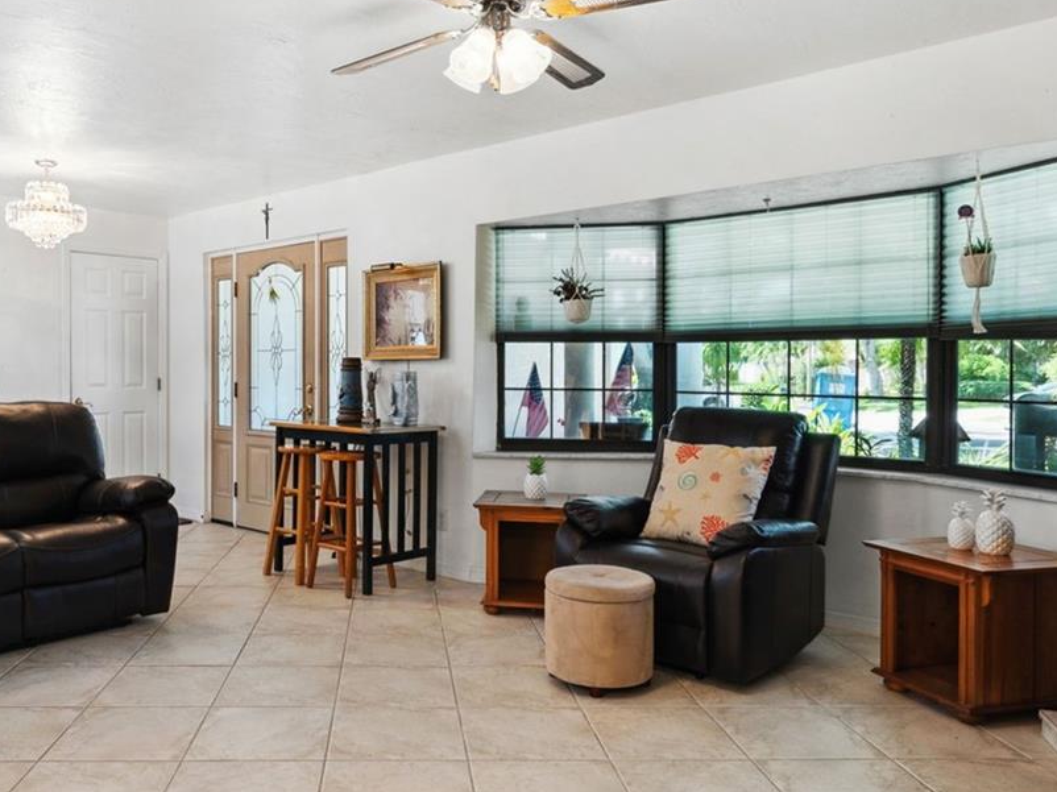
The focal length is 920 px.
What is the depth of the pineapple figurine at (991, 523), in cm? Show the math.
Edges: (993, 490), (993, 556)
Physical span ≈ 23.6 cm
Span in the image = 556 − 490 = 66 px
Distance from the camera = focal length × physical span ÷ span in the image = 920 × 23.6 ÷ 66 = 329.0 cm
